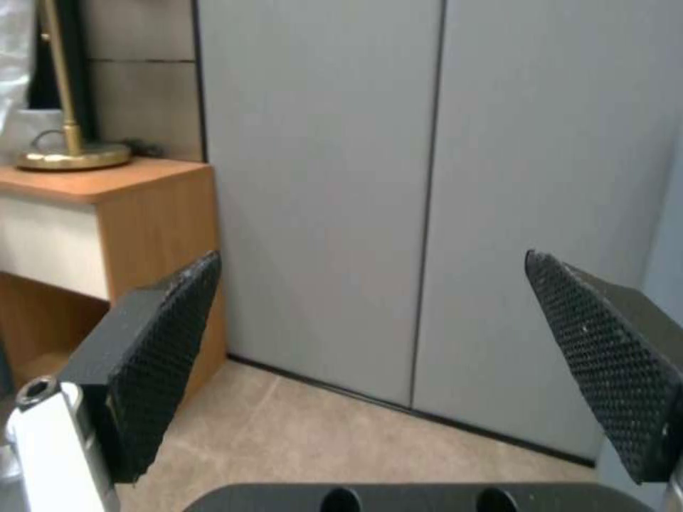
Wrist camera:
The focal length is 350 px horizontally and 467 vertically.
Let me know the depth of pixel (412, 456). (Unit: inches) About 29.8 inches.
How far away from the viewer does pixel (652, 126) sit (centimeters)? It's 55.1 centimeters away.
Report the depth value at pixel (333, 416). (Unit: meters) 0.859 meters, roughly.
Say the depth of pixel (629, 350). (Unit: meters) It's 0.078 meters away.
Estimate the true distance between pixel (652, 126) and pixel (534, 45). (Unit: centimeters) 20.8 centimeters
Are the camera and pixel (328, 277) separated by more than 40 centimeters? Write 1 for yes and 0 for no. 1
